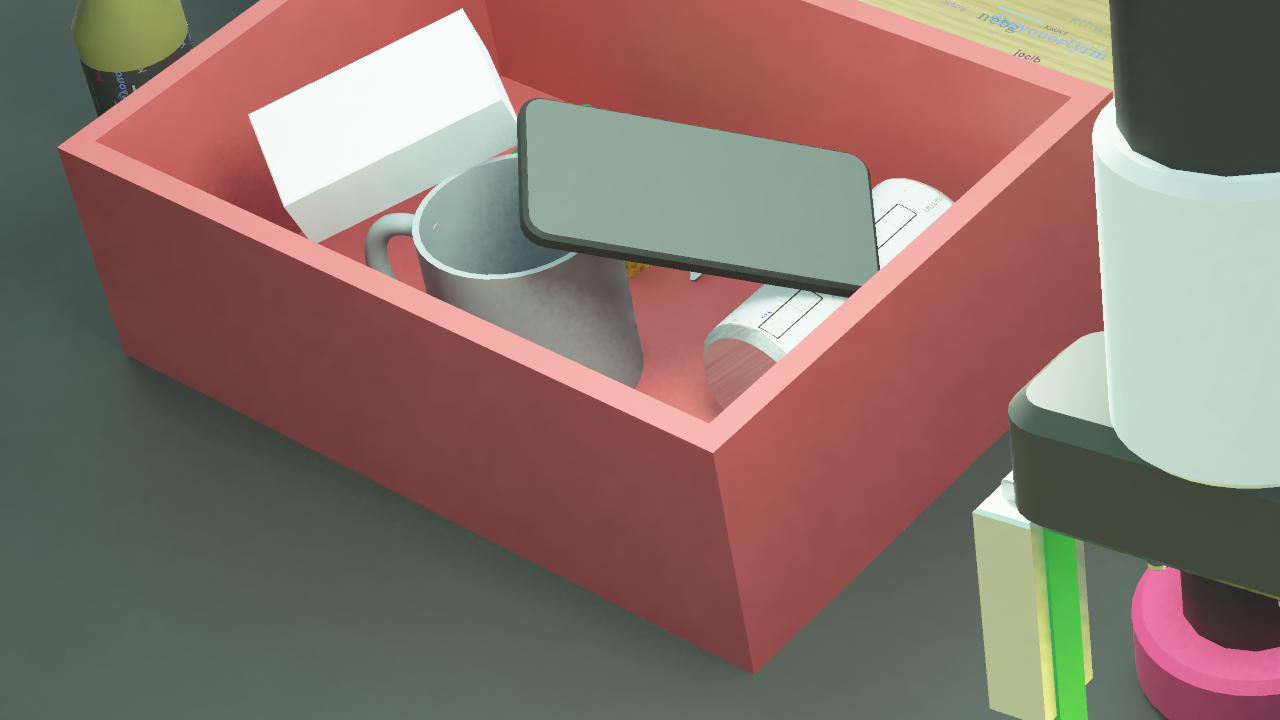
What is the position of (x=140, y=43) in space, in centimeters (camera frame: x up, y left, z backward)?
(14.9, 23.5, -161.7)

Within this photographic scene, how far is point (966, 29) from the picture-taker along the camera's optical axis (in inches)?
112.05

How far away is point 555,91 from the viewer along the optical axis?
168.1cm

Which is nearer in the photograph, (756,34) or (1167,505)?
(1167,505)

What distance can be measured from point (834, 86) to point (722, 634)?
28.7cm

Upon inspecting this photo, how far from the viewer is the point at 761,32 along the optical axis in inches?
60.70

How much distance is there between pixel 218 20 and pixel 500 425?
1.559ft

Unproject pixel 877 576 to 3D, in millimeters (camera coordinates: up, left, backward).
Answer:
(-88, -97, -1400)

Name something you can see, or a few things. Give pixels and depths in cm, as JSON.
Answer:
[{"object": "box", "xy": [386, 127], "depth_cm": 147.1}]

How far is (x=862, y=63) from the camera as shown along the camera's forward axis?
4.941 ft

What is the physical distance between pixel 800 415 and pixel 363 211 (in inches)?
10.20

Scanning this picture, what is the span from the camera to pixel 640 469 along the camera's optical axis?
4.379 ft

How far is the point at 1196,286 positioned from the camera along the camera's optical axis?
0.733 m

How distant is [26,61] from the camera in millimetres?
1785

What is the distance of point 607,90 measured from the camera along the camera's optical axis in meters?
1.650

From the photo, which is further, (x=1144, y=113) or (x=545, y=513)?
(x=545, y=513)

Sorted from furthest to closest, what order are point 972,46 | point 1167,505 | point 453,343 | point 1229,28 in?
1. point 972,46
2. point 453,343
3. point 1167,505
4. point 1229,28

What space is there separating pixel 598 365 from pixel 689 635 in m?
0.148
